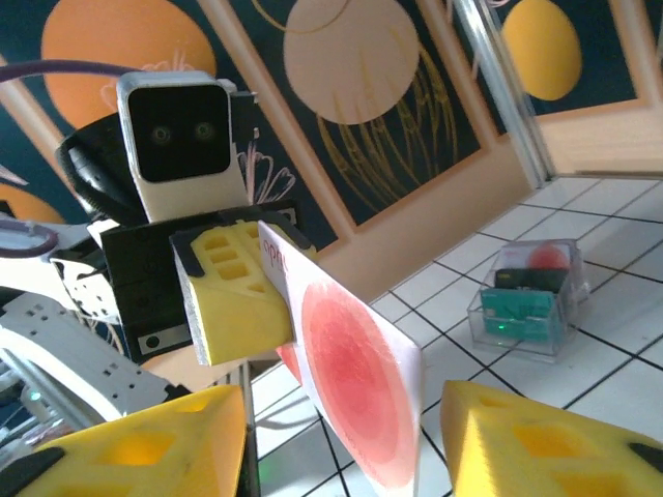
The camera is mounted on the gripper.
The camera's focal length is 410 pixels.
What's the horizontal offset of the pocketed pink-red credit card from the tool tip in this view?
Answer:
3 millimetres to the right
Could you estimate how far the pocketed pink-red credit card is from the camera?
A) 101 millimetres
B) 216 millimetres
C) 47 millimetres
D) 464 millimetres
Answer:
A
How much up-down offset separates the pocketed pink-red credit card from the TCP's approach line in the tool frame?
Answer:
3 millimetres up
